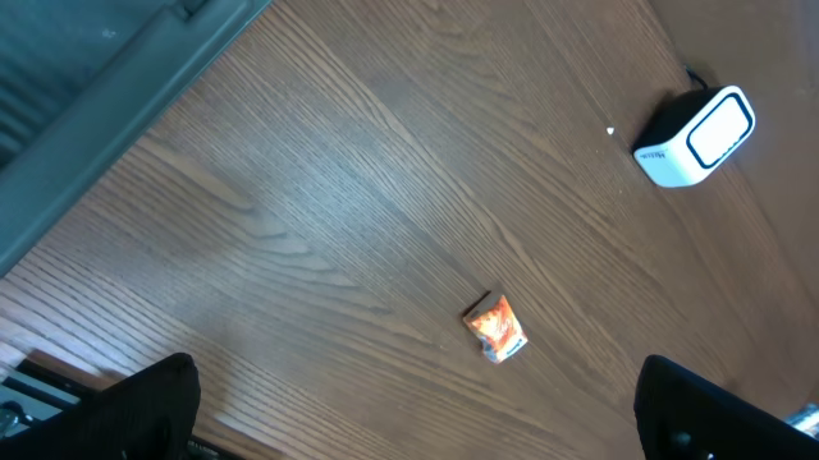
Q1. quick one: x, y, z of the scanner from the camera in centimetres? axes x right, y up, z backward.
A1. (36.4, 12.1, -53.0)

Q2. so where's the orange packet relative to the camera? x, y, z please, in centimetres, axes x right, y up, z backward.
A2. (9.9, -11.3, -48.5)

